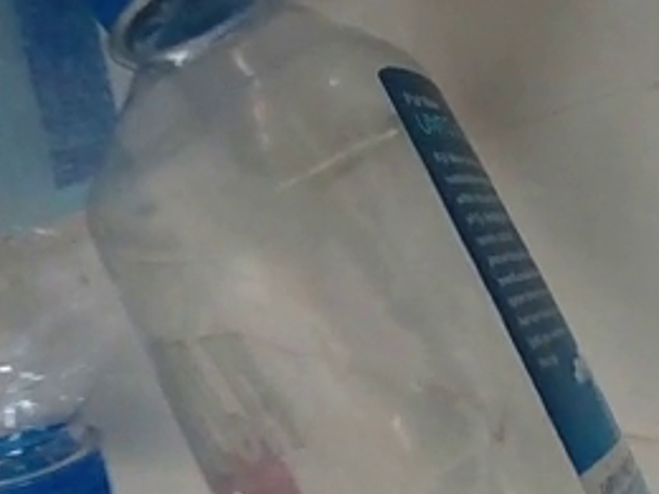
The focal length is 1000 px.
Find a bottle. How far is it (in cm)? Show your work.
Position in the image: (411, 454)
Opposite edges: (217, 490), (562, 318)
Size in the image = √((562 - 217)² + (490 - 318)²) = 385 px
Actual size ≈ 5.7 cm
Depth = focal length · actual size / size in the image = 1000 · 5.7 / 385 = 14.8 cm
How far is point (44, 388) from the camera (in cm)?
17.1
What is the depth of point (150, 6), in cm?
15.1
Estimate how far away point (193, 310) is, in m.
0.144
